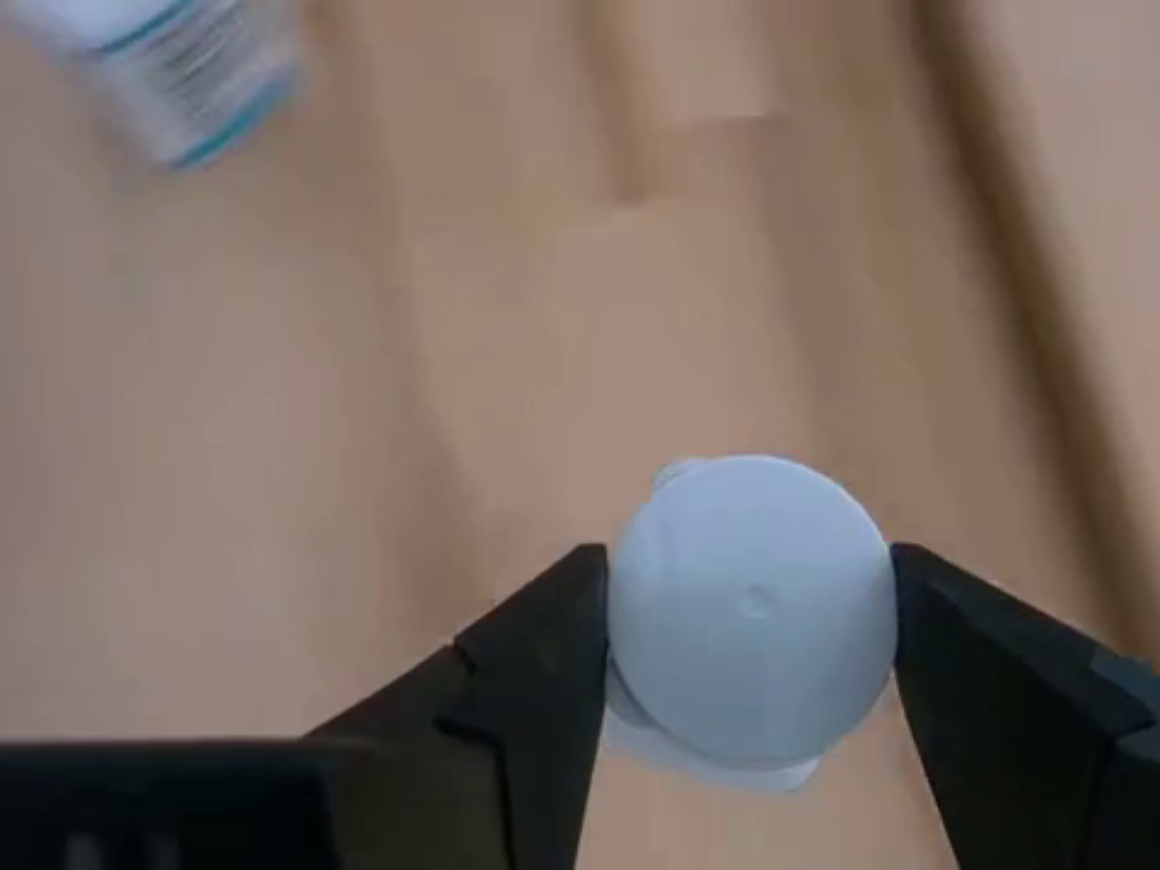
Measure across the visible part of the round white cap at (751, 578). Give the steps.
Real span ≈ 3.7 cm
Edges: (751, 457), (751, 764)
Span in the image = 764 - 457 = 307 px
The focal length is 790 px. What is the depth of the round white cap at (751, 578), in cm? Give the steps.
Depth = focal length × real span / span in the image = 790 × 3.7 / 307 = 9.5 cm
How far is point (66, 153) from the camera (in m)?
0.21
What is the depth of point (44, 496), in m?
0.20
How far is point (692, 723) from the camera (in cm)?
9.2
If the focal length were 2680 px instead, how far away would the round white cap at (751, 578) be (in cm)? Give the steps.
Depth = focal length × real span / span in the image = 2680 × 3.7 / 307 = 32.3 cm
